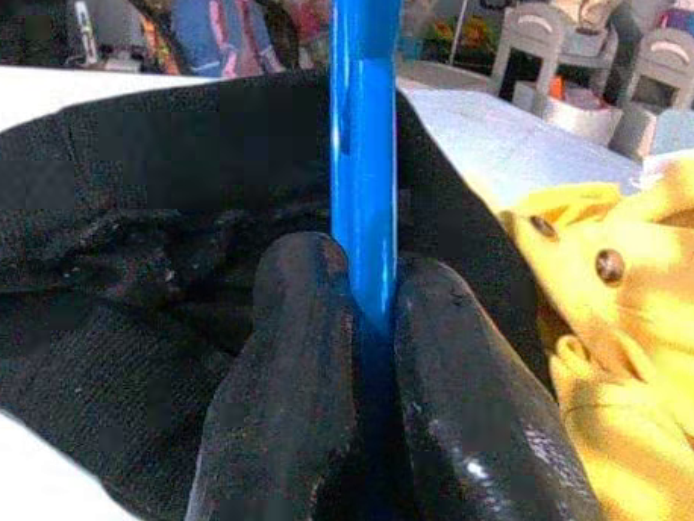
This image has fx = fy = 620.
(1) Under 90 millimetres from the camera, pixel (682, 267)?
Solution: no
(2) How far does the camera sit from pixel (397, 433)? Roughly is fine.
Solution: about 78 millimetres
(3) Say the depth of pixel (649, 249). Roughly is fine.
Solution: about 194 millimetres
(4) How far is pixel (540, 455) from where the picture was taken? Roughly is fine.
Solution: about 60 millimetres
